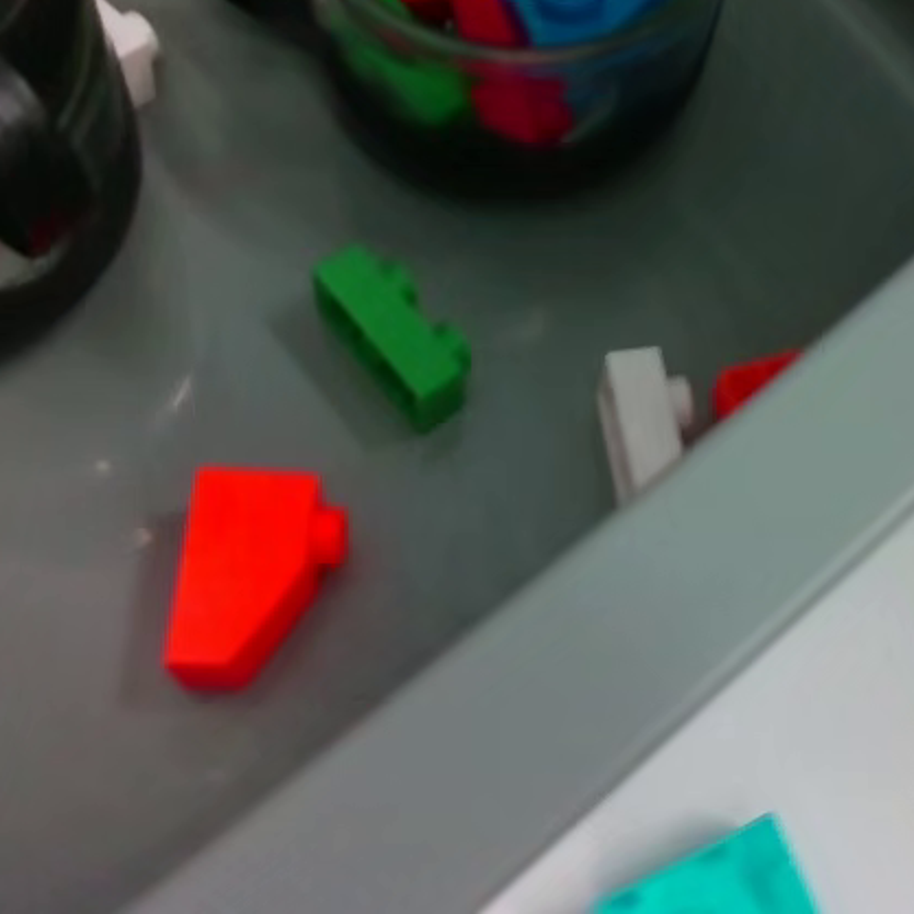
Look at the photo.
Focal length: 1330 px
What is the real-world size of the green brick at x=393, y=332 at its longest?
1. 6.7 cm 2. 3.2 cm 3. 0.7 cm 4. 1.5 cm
2. 3.2 cm
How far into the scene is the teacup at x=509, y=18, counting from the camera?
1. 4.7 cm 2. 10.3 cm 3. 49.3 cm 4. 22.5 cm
4. 22.5 cm
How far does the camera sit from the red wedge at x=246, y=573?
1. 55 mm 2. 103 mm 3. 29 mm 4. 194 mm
4. 194 mm
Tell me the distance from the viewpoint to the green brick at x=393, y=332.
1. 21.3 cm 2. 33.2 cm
1. 21.3 cm
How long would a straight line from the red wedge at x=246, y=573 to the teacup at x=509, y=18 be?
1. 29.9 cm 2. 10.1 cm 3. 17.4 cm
2. 10.1 cm
